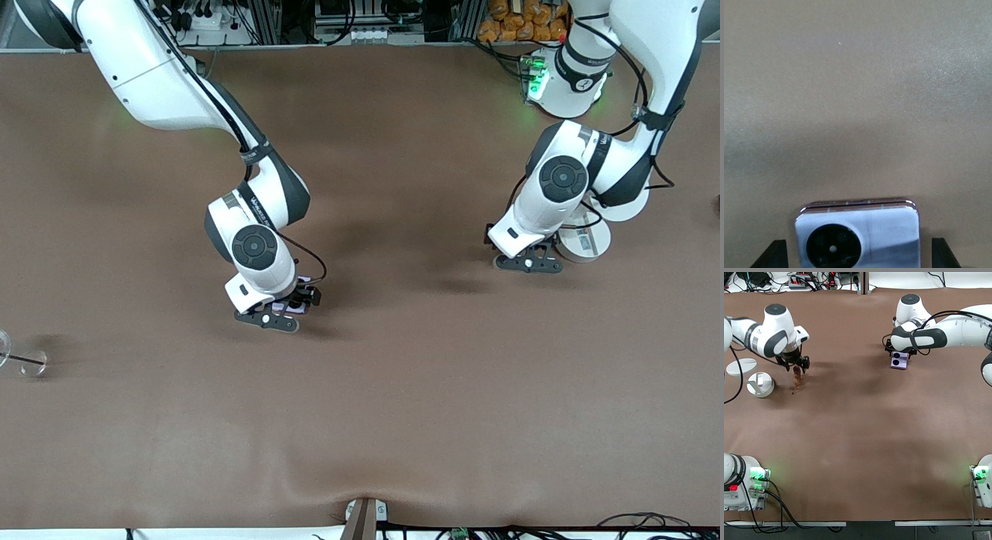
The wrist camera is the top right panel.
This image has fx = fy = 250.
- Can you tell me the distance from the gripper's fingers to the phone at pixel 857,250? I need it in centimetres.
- 2.3 cm from the fingertips.
